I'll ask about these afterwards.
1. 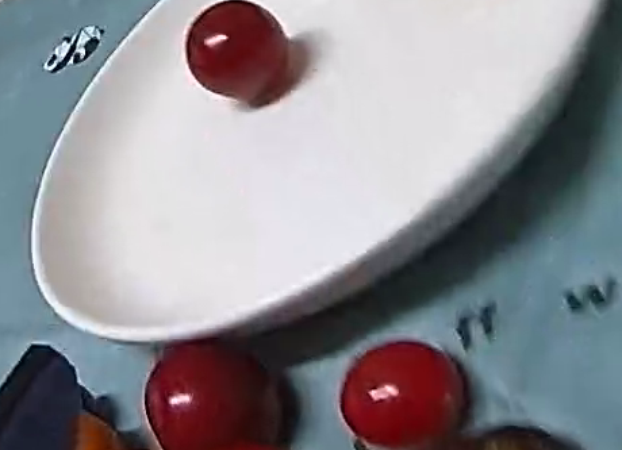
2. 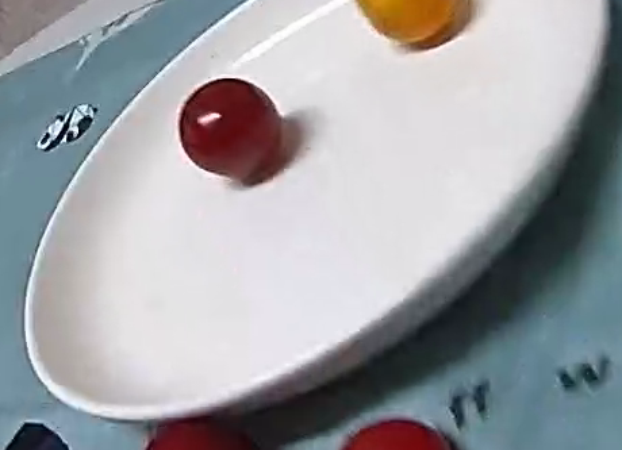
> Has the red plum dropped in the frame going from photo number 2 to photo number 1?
no
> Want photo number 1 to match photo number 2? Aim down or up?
up
